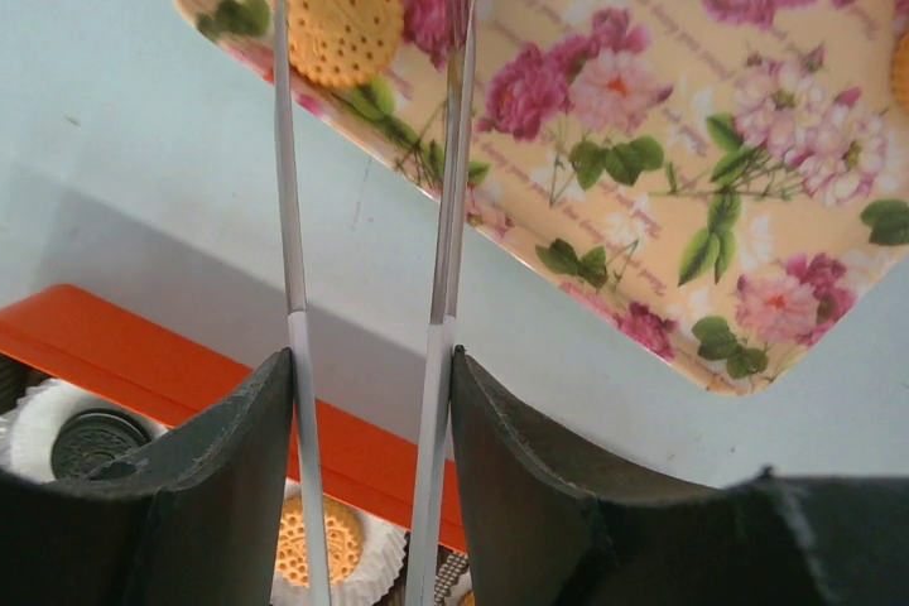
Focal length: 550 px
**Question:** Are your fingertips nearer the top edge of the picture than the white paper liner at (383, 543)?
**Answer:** Yes.

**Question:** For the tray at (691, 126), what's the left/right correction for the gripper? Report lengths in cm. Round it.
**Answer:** Right by 13 cm.

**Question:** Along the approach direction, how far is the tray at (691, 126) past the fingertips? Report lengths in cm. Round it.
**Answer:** 11 cm.

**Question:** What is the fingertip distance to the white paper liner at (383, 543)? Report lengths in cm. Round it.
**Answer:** 15 cm.

